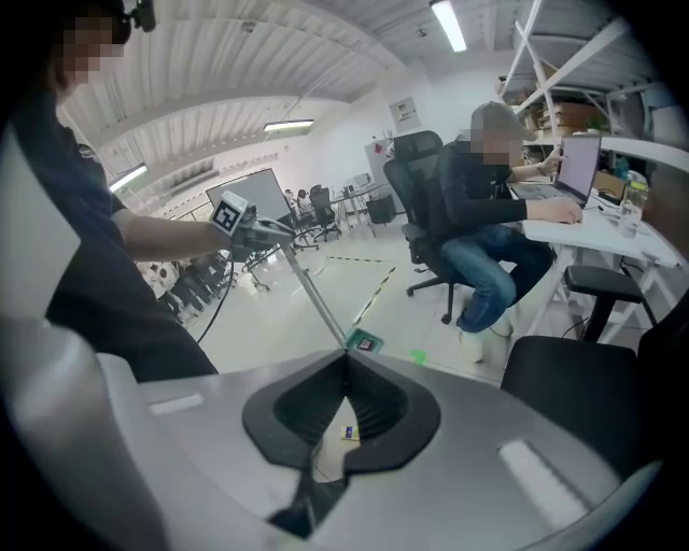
**Question:** Find the real distance, not the image one, between the dustpan at x=364, y=342 and the surface at x=368, y=339.
a) 25 mm
b) 37 mm
c) 17 mm
**Answer:** b

**Question:** Which has the lower depth value, the surface at x=295, y=326 or the surface at x=304, y=182?
a) the surface at x=295, y=326
b) the surface at x=304, y=182
**Answer:** a

**Question:** What's the camera depth reading for the surface at x=432, y=159?
a) 1461 mm
b) 2371 mm
c) 900 mm
**Answer:** c

